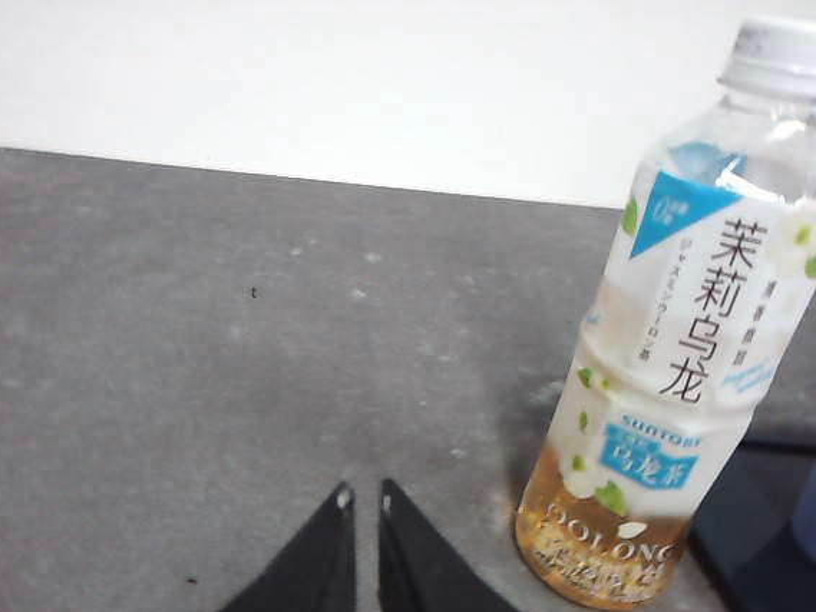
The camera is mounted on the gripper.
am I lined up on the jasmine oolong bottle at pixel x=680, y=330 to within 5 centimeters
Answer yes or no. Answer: No.
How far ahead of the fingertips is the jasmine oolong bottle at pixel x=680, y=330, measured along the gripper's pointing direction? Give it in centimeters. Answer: About 8.6 centimeters along the axis.
